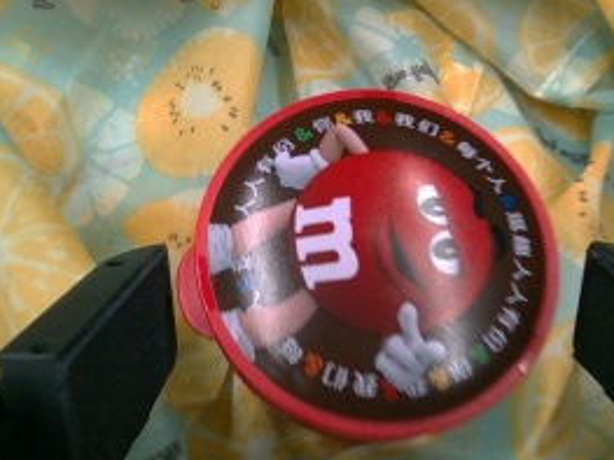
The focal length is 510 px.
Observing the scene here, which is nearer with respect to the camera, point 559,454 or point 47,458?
point 47,458

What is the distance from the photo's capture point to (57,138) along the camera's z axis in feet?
0.492

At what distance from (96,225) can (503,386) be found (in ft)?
0.388

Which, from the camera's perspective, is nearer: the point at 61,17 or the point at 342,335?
the point at 342,335

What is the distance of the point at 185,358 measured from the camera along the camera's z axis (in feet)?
0.426

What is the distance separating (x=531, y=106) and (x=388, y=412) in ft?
0.407

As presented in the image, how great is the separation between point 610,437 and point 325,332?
8.7cm

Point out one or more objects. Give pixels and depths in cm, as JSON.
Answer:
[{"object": "lid", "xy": [374, 262], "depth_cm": 11.2}]

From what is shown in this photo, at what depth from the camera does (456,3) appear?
0.168m

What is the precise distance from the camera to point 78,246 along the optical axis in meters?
0.119

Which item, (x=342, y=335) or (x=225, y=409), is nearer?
(x=342, y=335)

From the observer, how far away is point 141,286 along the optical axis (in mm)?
83

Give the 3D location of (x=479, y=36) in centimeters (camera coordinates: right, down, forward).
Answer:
(5.9, -6.6, 16.9)

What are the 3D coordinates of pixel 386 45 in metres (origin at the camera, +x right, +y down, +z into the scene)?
(0.026, -0.059, 0.161)

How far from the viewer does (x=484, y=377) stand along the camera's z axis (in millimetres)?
104

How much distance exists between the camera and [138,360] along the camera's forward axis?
0.081 meters

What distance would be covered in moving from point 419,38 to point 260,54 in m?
0.055

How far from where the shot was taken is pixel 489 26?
168 millimetres
